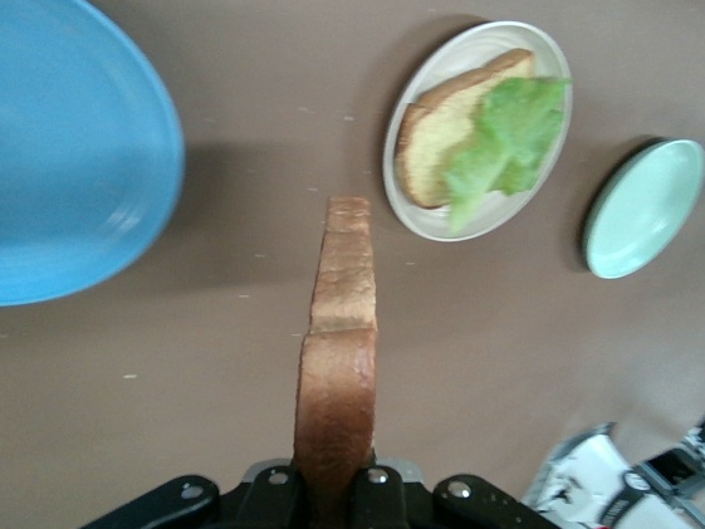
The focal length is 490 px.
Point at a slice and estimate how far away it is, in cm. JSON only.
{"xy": [436, 128], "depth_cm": 39.5}
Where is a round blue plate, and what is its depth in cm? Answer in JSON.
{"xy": [73, 145], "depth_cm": 29.1}
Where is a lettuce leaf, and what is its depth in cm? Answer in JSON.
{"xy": [520, 117], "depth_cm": 41.8}
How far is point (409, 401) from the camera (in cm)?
62.8
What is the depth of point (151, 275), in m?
0.367
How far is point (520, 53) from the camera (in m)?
0.405
